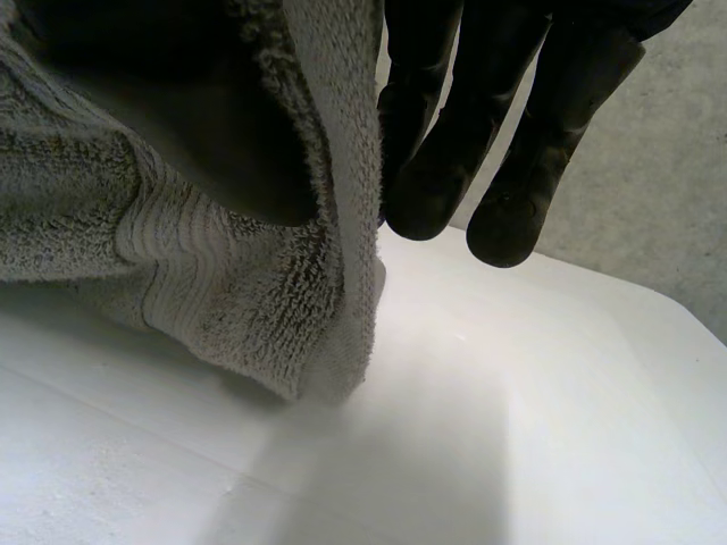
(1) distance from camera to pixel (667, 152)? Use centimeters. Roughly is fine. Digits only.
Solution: 57
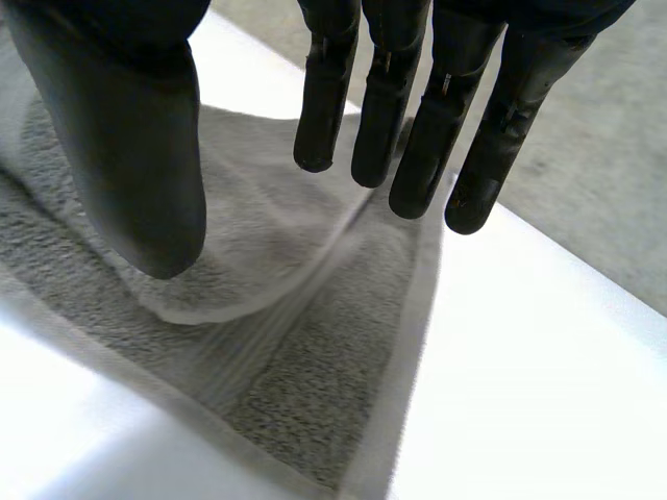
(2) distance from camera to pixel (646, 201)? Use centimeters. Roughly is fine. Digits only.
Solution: 53
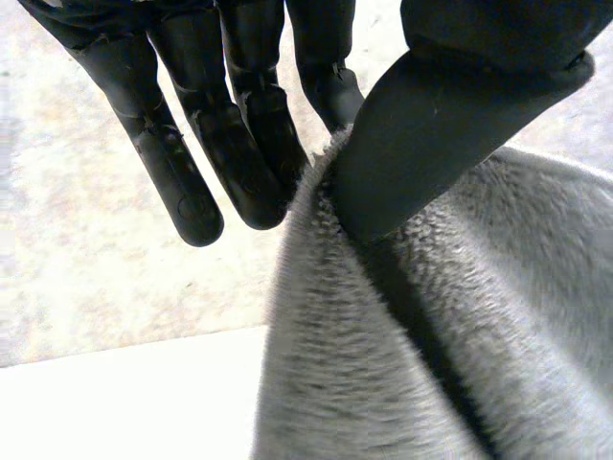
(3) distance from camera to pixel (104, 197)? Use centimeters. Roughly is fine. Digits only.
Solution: 63
